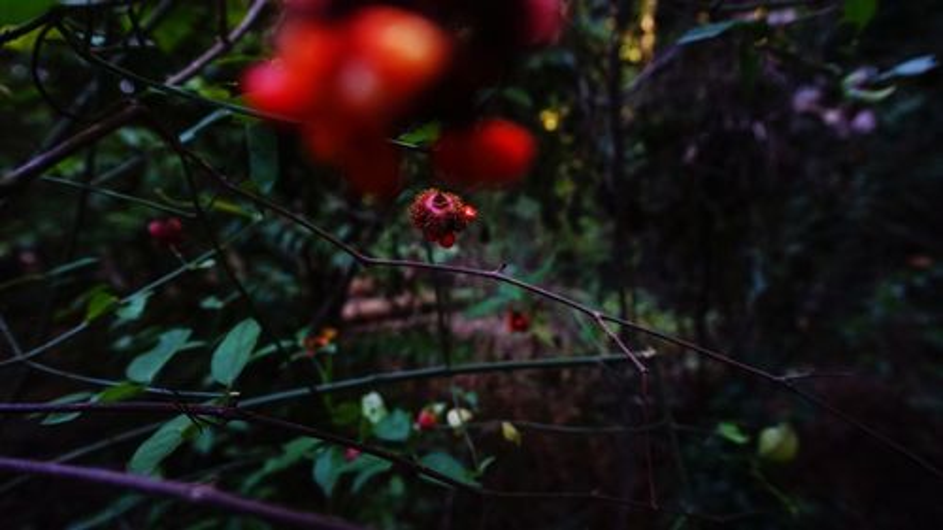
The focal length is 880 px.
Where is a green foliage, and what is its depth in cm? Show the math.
Pixel: (234, 351)
Endpoints: (217, 381), (251, 319)
Apparent size = √((251 − 217)² + (381 − 319)²) = 71 px
Real size ≈ 3.9 cm
Distance = focal length × real size / apparent size = 880 × 3.9 / 71 = 48.3 cm
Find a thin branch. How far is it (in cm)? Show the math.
Pixel: (432, 374)
Endpoints: (240, 400), (621, 355)
Apparent size = √((621 − 240)² + (400 − 355)²) = 384 px
Real size ≈ 25.4 cm
Distance = focal length × real size / apparent size = 880 × 25.4 / 384 = 58.2 cm
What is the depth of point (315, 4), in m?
0.236
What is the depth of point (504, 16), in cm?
24.3
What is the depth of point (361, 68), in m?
0.227
